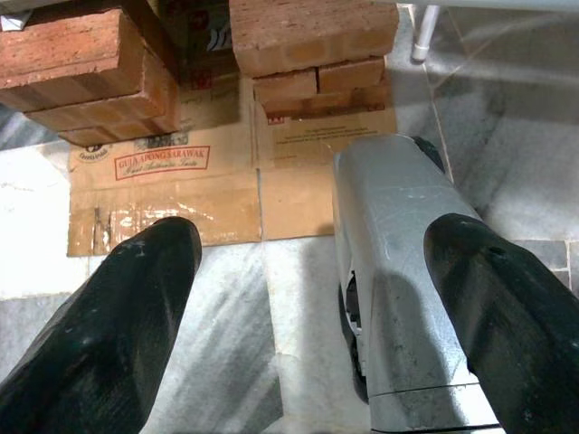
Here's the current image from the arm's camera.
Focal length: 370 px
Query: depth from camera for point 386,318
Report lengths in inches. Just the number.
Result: 5.4
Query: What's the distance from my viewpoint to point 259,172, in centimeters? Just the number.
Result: 63.6
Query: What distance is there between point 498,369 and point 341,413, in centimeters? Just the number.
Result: 54.2
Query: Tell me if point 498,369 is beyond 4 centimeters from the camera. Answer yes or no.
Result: yes
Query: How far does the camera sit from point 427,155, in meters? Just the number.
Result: 0.259
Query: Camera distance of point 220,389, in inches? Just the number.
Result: 22.8
